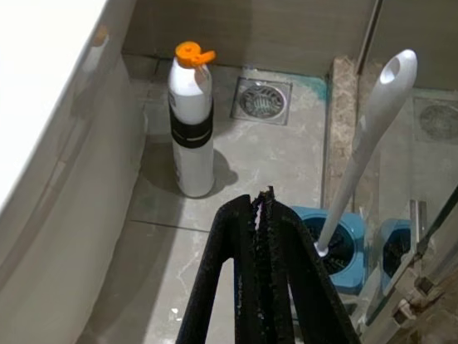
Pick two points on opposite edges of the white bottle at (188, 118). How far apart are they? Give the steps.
Physical span ~ 5.8 cm
Edge pixels: (170, 118), (213, 119)
Span in the image = sqrt((213 - 170)**2 + (119 - 118)**2) = 43 px
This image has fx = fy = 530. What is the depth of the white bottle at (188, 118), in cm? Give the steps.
Distance = focal length * physical span / span in the image = 530 * 5.8 / 43 = 71.5 cm
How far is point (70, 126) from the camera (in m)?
0.48
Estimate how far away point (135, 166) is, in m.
0.91
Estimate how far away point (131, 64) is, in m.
1.07
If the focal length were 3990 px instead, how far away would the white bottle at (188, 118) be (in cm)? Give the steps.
Distance = focal length * physical span / span in the image = 3990 * 5.8 / 43 = 538.2 cm
